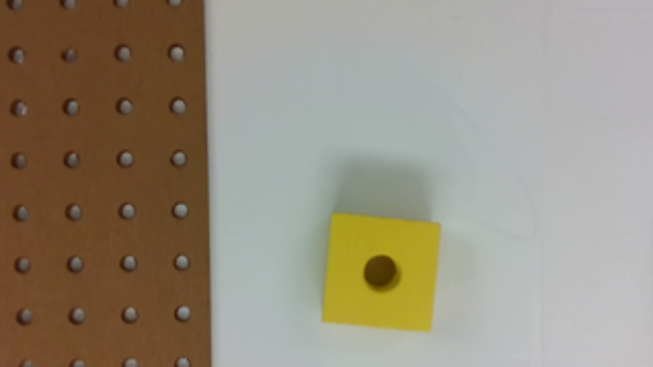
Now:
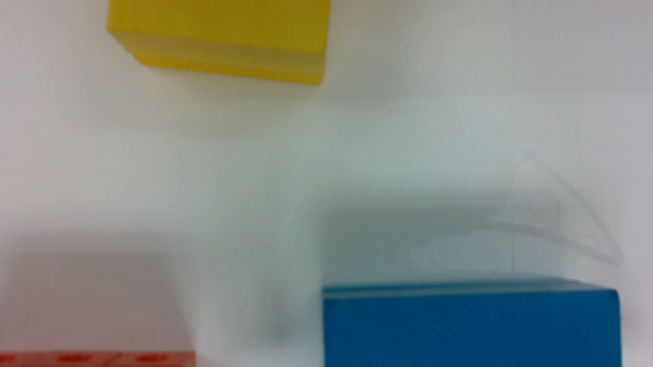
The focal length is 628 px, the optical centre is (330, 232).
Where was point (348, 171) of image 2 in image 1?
out of view
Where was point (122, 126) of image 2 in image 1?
[312, 343]
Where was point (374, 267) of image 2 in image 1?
out of view
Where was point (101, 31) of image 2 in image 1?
[301, 292]
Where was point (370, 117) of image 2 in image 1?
[448, 339]
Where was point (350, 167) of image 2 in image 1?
[437, 366]
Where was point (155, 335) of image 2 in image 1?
out of view
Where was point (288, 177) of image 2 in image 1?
out of view
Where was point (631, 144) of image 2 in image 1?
[597, 355]
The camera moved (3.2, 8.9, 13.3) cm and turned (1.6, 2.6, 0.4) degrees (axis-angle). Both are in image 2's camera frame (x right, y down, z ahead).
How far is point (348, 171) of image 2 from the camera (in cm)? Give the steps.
Same point in image 1: out of view, so can't triangulate
Depth ≈ 16.7 cm
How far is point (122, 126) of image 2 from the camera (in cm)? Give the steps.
Same point in image 1: (312, 343)
Lens distortion: small
Without the rotation = (312, 343) rotated by (-1.6, -2.6, -0.4) degrees = (284, 362)
Disparity in y = 362 − 126 = 236 px
Pixels from centre = 362 − 232 = 130 px
Depth = (focal length × move down − pixels from centre × move ahead) ÷ disparity = (628 × 8.9 − 130 × 13.3) ÷ 236 = (5589.2 − 1729) ÷ 236 = 3860.2 ÷ 236 = 16.4 cm
